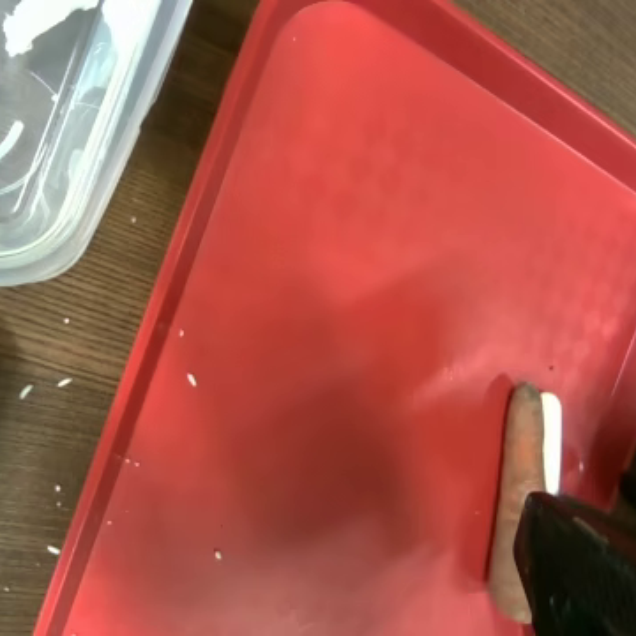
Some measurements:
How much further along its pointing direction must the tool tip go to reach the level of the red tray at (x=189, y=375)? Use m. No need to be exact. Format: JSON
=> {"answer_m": 0.13}
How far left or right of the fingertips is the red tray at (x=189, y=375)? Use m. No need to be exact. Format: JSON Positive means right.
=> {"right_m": -0.02}
